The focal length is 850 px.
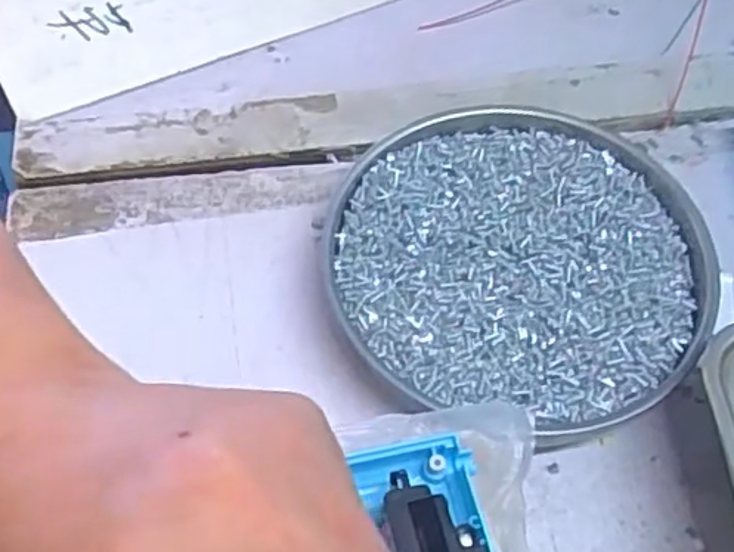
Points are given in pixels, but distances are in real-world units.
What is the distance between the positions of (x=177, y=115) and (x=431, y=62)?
0.115 metres

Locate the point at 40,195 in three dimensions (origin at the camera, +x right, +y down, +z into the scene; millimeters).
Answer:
(-131, -32, 342)

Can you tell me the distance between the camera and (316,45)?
38.7cm

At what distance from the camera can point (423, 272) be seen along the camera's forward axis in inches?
12.20

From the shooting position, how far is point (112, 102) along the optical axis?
1.182 feet

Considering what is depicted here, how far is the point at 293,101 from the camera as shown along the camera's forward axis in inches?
14.35

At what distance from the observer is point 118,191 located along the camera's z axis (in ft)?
1.122

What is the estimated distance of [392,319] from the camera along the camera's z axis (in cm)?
29.6

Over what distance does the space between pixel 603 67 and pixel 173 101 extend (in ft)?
0.622

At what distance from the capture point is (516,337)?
29.5 centimetres

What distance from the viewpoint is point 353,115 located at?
1.181ft

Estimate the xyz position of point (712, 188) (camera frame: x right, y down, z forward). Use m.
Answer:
(0.143, -0.036, 0.349)

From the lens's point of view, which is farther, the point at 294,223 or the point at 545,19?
the point at 545,19

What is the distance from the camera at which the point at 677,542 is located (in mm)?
269

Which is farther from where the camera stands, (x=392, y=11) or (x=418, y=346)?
(x=392, y=11)

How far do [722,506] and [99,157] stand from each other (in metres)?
0.266

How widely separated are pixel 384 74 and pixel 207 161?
0.089 metres

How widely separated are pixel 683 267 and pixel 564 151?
0.211ft

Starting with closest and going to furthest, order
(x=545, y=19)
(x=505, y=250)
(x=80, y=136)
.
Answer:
(x=505, y=250) < (x=80, y=136) < (x=545, y=19)

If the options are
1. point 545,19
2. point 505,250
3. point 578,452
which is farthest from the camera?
point 545,19

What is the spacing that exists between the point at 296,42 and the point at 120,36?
80 millimetres

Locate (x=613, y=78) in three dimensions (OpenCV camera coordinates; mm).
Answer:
(109, -87, 375)

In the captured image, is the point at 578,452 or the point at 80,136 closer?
the point at 578,452
